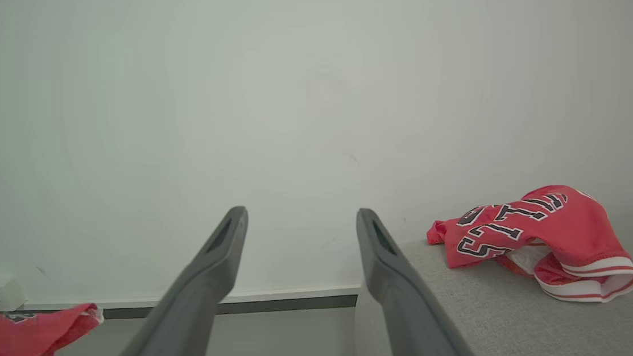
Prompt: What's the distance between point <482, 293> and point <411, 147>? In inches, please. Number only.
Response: 15.5

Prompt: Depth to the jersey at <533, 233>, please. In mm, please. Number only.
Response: 275

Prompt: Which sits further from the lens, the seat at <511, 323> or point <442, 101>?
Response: point <442, 101>

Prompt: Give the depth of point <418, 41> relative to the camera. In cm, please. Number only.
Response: 59.4

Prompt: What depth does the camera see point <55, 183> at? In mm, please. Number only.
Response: 661

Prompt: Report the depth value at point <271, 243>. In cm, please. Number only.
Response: 72.1

